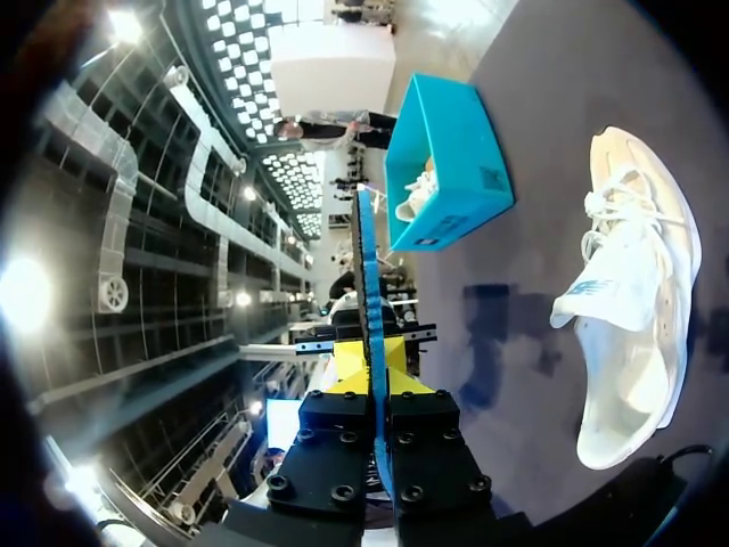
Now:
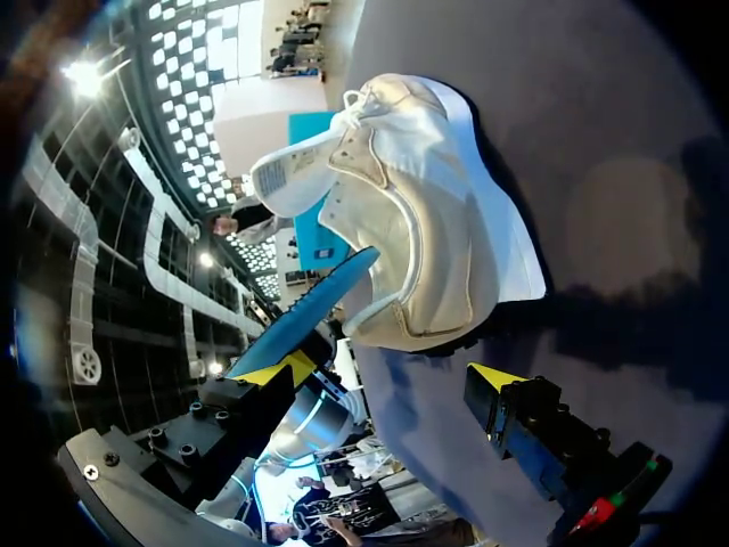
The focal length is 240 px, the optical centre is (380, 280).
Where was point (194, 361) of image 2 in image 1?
[223, 291]
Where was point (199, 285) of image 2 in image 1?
[239, 217]
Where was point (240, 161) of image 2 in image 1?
[297, 100]
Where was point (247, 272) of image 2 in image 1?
[289, 209]
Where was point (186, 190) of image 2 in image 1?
[235, 125]
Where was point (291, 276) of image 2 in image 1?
[334, 219]
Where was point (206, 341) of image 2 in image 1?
[238, 272]
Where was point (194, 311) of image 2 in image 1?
[230, 242]
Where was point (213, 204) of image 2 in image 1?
[262, 140]
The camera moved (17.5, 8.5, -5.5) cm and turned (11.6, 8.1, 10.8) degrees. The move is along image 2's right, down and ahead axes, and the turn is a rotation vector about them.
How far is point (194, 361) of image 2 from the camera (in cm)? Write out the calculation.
In image 1: (223, 291)
Lens distortion: too large to triangulate
Depth ≈ 492.8 cm
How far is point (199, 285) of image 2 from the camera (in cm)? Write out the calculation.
In image 1: (239, 217)
Lens distortion: too large to triangulate
Depth ≈ 584.3 cm
